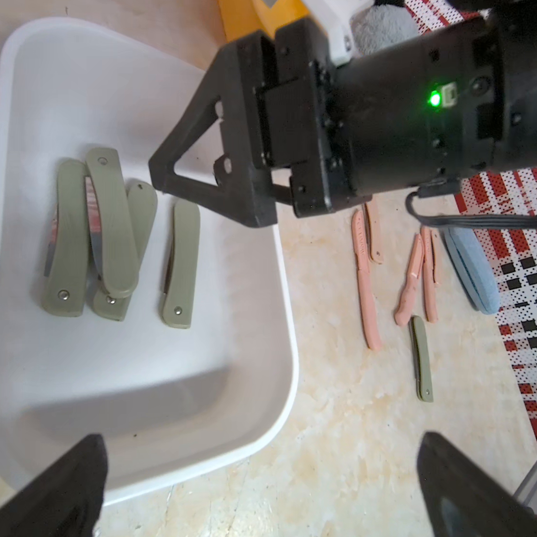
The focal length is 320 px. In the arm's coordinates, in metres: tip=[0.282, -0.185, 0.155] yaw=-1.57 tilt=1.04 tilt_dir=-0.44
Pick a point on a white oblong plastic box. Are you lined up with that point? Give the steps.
White oblong plastic box: at (186, 397)
Where the gripper would land if lowered straight down: (124, 435)
Error right in the image: about 0.039 m
Error up in the image: about 0.022 m
Image right, in the arm's axes = (cos(yaw), sin(yaw)) = (cos(-1.57), sin(-1.57)) = (0.001, -1.000)
Image up, in the arm's axes = (-sin(yaw), cos(yaw)) = (1.000, 0.001)
Move = error right * image right + error up * image up = 0.039 * (0.001, -1.000) + 0.022 * (1.000, 0.001) = (0.022, -0.039) m
Goal = tip + move = (0.282, -0.185) + (0.022, -0.039) = (0.304, -0.224) m
Distance to move = sqrt(0.022^2 + (-0.039)^2) = 0.045 m
Lined up (within 0.02 m)? 0.045 >= 0.02, so no
